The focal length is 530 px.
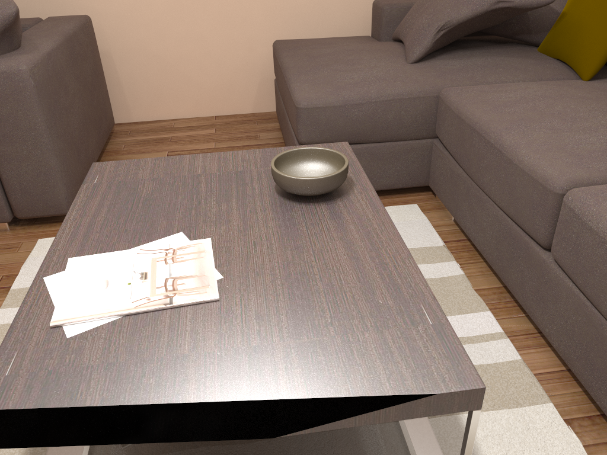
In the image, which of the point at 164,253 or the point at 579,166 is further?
the point at 579,166

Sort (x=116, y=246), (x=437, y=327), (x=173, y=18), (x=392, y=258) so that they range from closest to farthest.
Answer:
(x=437, y=327)
(x=392, y=258)
(x=116, y=246)
(x=173, y=18)

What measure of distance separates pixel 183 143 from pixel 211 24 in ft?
2.71

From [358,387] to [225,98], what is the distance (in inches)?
124

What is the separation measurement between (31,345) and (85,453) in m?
0.29

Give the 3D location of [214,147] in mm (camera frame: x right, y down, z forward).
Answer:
(-552, -497, 3274)

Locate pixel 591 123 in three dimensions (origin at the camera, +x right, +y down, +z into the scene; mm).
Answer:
(1004, -363, 1835)

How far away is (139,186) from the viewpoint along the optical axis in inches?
61.7

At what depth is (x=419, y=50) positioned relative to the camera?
2.56 meters

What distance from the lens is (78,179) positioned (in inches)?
103

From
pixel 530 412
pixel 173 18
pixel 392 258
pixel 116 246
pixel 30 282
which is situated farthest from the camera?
pixel 173 18

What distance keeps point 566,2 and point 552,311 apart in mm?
1890

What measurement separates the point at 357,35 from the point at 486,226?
2.12 meters

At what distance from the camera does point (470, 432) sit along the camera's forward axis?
0.93 m

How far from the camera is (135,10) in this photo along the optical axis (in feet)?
11.1

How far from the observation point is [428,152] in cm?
252

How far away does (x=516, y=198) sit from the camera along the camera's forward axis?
5.77 ft

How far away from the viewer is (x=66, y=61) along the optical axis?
8.50ft

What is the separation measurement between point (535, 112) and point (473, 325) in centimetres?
83

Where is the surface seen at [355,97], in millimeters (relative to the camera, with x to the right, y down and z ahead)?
(234, -580, 2344)

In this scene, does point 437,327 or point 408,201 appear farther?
point 408,201

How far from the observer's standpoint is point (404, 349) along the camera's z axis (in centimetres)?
96

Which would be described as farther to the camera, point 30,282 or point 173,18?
point 173,18
